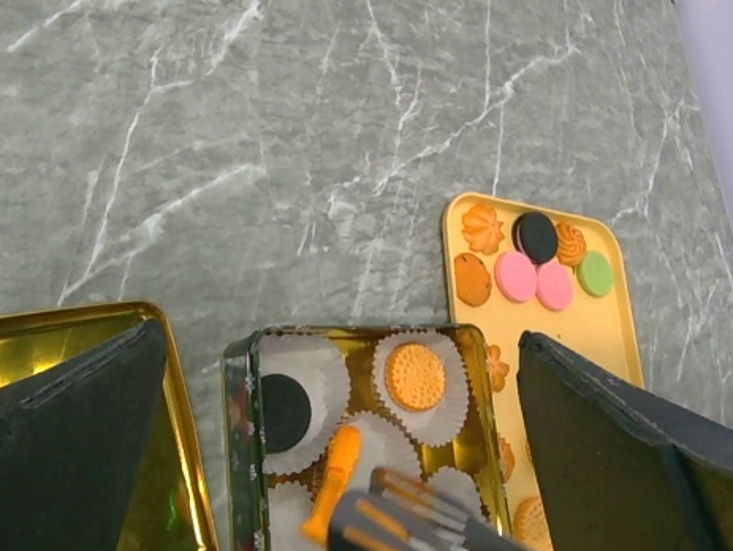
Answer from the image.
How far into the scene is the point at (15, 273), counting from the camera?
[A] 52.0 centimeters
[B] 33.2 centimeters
[B] 33.2 centimeters
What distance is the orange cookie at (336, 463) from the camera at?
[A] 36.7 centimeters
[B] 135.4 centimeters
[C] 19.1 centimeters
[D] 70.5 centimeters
[A] 36.7 centimeters
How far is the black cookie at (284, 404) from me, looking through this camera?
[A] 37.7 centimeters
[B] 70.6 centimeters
[A] 37.7 centimeters
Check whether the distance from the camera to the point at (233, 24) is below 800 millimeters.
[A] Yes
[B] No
[A] Yes
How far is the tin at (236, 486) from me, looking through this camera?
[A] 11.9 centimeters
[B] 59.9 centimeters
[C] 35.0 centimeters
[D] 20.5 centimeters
[C] 35.0 centimeters
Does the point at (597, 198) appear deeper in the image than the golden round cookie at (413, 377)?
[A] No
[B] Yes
[B] Yes
